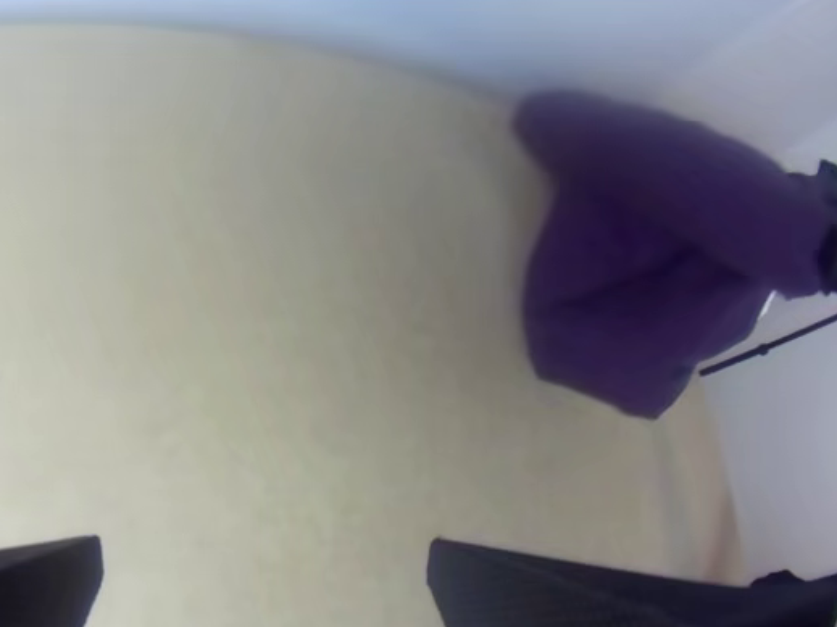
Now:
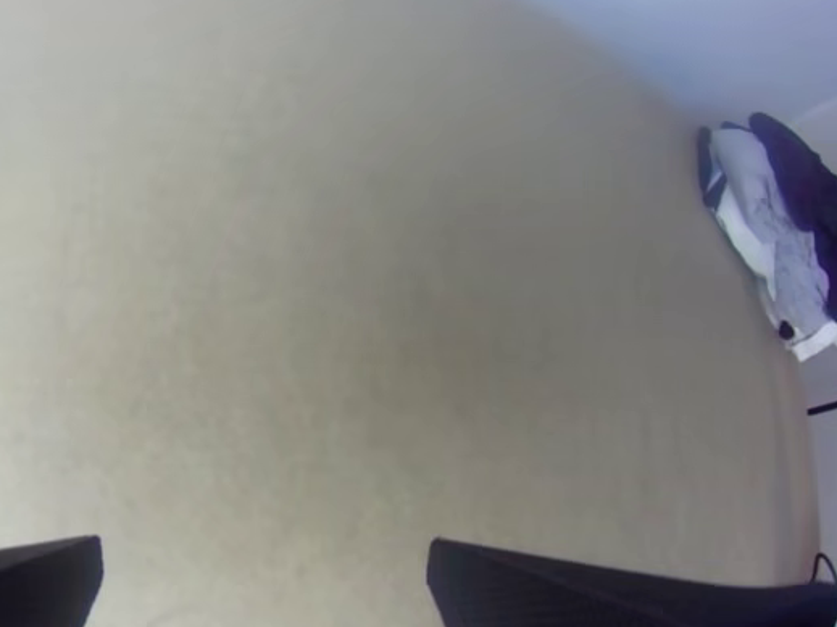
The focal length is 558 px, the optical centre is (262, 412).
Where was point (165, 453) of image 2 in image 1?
out of view
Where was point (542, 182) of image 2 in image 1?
[346, 326]
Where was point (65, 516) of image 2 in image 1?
out of view
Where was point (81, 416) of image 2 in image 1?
out of view
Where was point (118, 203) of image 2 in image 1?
out of view
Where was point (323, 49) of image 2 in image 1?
[82, 266]
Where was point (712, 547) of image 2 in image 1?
hidden
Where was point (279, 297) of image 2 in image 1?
hidden
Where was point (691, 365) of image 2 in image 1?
[541, 447]
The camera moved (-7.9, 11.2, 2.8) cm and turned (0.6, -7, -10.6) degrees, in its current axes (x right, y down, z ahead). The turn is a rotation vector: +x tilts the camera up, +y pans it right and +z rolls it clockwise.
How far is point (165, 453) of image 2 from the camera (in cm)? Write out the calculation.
Match in image 1: out of view, so can't triangulate
Depth ≈ 18.1 cm
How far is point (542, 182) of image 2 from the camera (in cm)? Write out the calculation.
Match in image 1: (346, 326)
Lens distortion: too large to triangulate
Depth ≈ 30.5 cm
